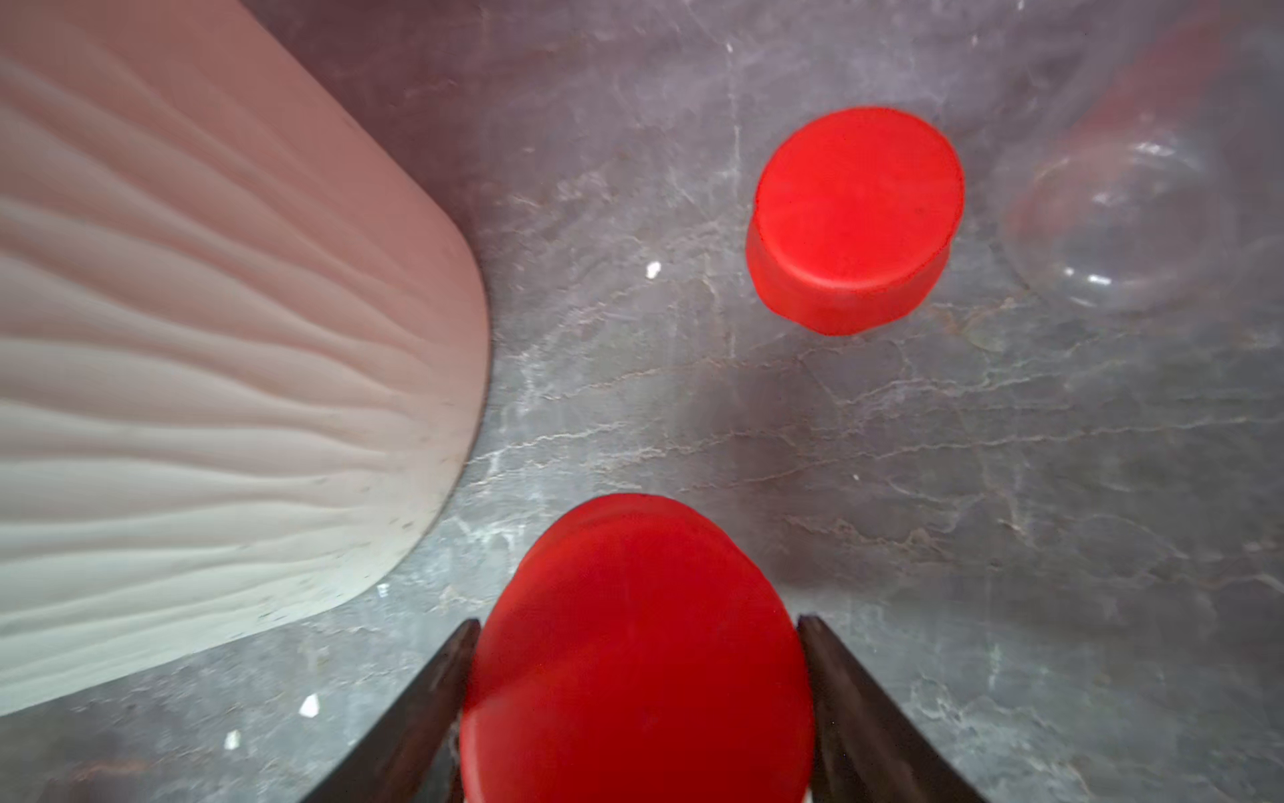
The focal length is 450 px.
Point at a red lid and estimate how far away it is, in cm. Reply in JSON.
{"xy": [858, 210], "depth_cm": 14.7}
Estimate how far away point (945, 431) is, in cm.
15.4
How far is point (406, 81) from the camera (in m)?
0.272
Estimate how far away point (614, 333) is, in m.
0.198
